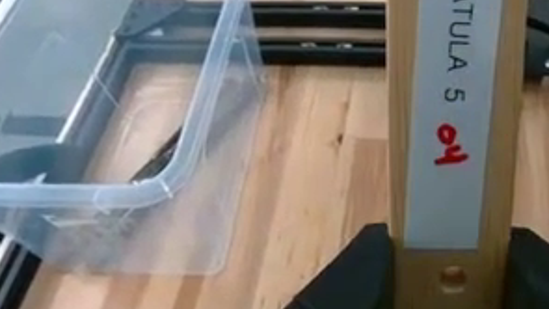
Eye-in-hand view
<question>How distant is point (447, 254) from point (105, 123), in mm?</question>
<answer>I'd say 553 mm.</answer>
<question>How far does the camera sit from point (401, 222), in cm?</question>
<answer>Estimated at 9.3 cm.</answer>
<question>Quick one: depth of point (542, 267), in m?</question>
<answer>Roughly 0.082 m from the viewpoint.</answer>
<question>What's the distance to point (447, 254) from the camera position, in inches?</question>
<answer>The camera is 3.7 in from point (447, 254).</answer>
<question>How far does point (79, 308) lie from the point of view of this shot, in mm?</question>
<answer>It's roughly 502 mm from the lens.</answer>
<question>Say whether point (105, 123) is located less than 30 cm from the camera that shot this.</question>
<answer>Nope.</answer>
